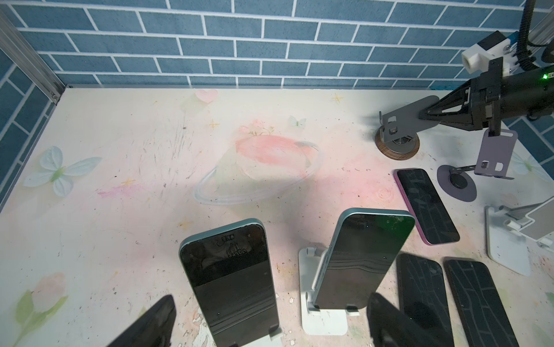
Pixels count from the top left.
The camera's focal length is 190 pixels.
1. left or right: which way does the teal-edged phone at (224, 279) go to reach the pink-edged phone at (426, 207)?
Right
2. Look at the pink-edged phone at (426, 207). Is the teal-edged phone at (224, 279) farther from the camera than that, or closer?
Closer
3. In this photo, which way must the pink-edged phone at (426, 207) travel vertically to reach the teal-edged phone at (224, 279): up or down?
Down
